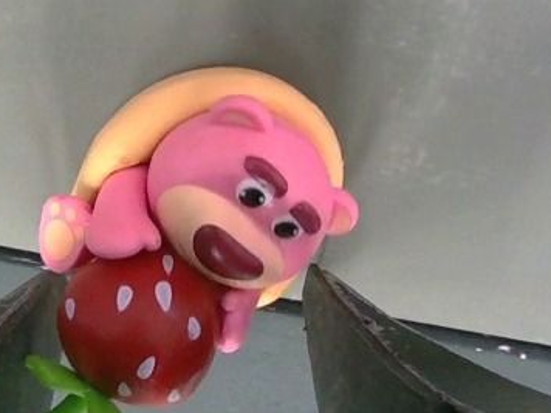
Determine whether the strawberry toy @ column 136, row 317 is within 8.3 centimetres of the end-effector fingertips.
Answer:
yes
